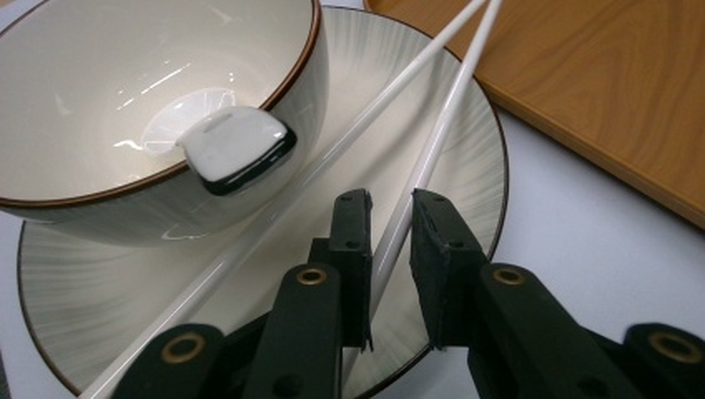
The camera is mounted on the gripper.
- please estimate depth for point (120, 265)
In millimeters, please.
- I'd say 144 millimeters.
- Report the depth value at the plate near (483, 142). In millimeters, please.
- It's 131 millimeters away.
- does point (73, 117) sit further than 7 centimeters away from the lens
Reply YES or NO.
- YES.
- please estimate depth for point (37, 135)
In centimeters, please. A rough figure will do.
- 12 centimeters.
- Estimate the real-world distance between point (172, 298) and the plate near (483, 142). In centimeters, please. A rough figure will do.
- About 13 centimeters, straight-line.
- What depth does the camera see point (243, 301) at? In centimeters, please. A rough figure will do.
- I'd estimate 14 centimeters.
